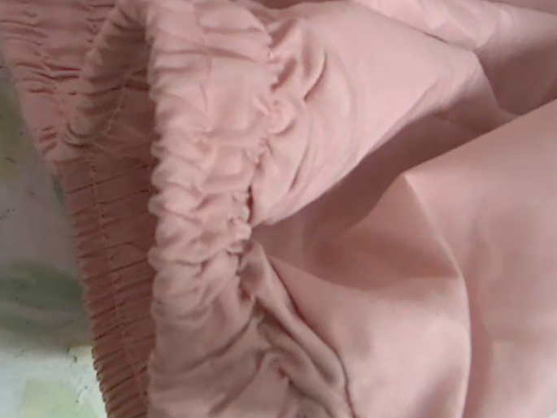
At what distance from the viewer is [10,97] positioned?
0.156 metres

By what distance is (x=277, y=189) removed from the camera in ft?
0.388

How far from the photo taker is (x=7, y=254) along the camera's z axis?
0.509 ft

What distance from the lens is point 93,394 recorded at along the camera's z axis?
17.2cm

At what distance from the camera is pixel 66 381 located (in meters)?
0.166

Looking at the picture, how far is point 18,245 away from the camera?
0.516 ft
